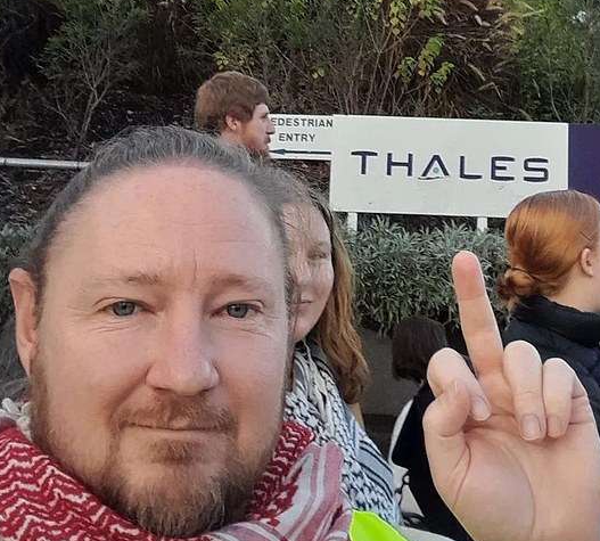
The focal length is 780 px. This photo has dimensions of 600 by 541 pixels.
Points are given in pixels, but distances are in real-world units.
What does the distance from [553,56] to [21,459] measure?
433 cm

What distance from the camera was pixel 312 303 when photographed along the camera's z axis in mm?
1615

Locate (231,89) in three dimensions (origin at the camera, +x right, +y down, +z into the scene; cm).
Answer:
(-21, -55, 238)

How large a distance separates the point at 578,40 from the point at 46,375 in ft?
14.4

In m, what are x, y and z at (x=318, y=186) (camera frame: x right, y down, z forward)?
(0.09, -0.40, 3.75)

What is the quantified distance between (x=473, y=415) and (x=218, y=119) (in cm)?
163

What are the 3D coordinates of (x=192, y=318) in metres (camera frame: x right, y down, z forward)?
(-0.12, 0.05, 0.84)

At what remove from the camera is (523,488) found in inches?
37.1

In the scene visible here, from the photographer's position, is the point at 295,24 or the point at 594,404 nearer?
the point at 594,404

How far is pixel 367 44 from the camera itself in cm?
431

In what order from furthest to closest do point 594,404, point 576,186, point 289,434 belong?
point 576,186
point 594,404
point 289,434

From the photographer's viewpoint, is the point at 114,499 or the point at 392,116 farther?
the point at 392,116

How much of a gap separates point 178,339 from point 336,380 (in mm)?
923

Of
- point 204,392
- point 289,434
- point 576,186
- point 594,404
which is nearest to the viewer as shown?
point 204,392

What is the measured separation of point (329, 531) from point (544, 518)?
0.26 metres

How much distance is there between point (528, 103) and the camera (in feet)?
14.3

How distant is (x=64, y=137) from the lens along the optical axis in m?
4.22

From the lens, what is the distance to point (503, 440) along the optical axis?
3.17 ft

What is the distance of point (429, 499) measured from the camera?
77.4 inches

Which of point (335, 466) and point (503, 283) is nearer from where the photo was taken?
point (335, 466)

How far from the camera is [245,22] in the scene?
14.1 ft

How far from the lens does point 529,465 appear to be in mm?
954

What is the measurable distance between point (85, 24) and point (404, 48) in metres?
1.74
